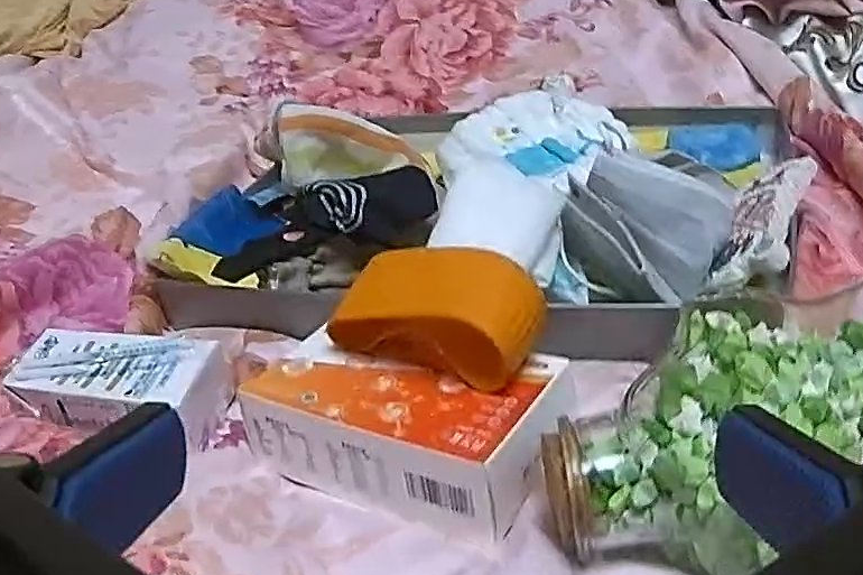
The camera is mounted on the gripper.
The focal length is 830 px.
**For the part of the white box near [122, 374] to be deleted by the crop, which half of the frame should be trimmed off, left or right?
A. left
B. right**
A. left

**If this photo were flipped vertically, which side would the grey cloth near [649, 218] be on, left or right?
A. right
B. left**
A. right

**To slip past the grey tray near [262, 309] without contact, should the gripper travel along the left or right part of the frame?
A. left
B. right**
B. right

**If the white box near [122, 374] were pushed sideways toward the image's middle, would it go left or right?
A. left
B. right**
B. right

